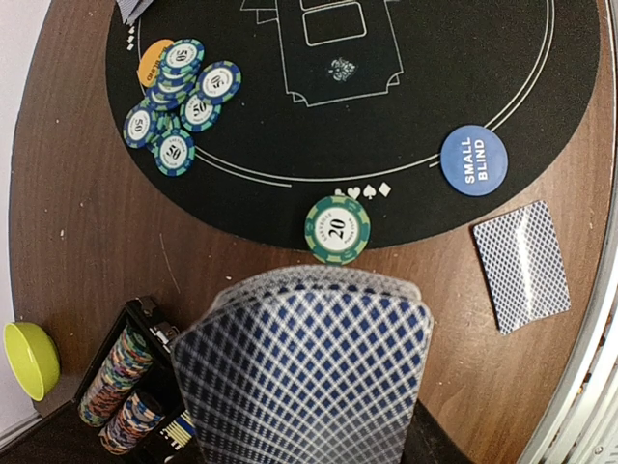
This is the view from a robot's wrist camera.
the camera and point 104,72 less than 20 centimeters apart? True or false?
false

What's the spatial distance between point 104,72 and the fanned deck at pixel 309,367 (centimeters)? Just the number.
36.6

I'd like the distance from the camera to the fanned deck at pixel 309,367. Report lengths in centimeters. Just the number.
6.9

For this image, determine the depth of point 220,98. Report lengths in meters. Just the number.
0.229

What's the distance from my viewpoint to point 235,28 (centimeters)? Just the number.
22.7

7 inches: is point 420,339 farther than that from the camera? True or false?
false

